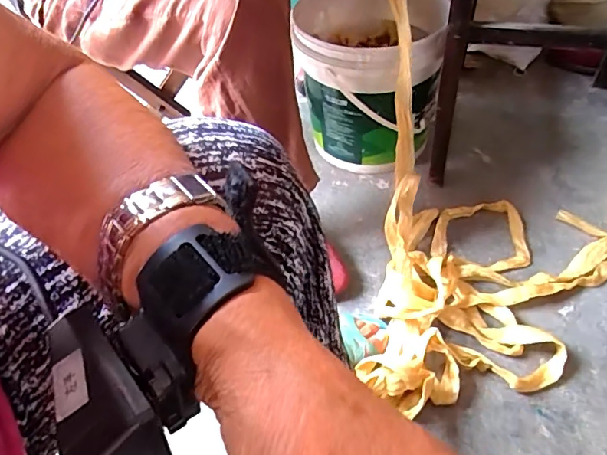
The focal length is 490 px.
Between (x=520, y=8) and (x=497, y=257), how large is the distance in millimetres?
687

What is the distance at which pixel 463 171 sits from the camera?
87.9 centimetres

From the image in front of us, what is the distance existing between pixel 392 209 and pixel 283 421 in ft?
1.926

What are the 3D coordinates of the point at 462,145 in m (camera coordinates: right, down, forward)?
(0.303, -0.157, 0.909)

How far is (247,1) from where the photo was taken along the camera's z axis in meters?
0.456

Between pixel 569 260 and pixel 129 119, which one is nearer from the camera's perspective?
pixel 129 119

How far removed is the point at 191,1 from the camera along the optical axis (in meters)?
0.475

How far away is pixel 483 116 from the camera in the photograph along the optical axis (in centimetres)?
98.1

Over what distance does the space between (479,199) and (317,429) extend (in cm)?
77.3

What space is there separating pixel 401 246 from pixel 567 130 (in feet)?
1.632

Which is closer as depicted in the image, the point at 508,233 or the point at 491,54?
the point at 508,233

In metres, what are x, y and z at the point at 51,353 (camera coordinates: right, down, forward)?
(-0.149, 0.074, 0.303)

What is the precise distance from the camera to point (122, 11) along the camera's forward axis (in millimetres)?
549

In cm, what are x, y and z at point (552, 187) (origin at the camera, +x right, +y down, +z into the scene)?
(44.0, -7.1, 83.8)

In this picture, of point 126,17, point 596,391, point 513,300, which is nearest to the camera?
point 126,17

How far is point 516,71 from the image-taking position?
1.089 meters

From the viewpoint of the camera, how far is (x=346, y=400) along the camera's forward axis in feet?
0.469

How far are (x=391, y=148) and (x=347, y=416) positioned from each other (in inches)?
28.26

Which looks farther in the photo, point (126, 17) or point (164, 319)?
point (126, 17)

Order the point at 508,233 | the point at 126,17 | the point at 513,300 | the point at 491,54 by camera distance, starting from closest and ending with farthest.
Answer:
the point at 126,17 → the point at 513,300 → the point at 508,233 → the point at 491,54

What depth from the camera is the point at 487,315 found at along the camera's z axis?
679mm

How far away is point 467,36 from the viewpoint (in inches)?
25.26

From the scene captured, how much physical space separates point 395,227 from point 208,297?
1.807ft
